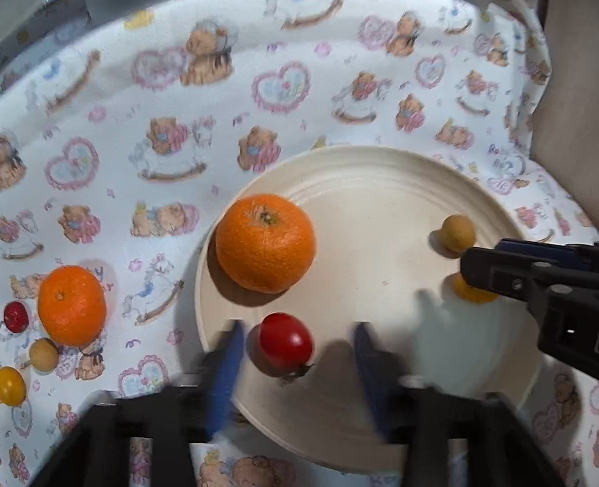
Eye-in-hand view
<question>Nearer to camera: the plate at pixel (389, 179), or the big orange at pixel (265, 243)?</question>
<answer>big orange</answer>
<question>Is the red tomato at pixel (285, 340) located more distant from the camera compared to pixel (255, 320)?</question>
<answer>no</answer>
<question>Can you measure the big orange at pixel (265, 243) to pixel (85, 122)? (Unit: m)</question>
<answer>0.119</answer>
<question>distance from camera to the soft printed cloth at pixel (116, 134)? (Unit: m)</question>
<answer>0.121</answer>
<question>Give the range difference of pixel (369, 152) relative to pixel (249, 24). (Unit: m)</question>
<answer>0.078</answer>
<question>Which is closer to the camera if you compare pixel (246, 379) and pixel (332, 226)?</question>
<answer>pixel (246, 379)</answer>
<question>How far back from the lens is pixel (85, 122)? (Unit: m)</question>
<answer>0.106</answer>
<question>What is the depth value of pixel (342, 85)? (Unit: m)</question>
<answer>0.162</answer>
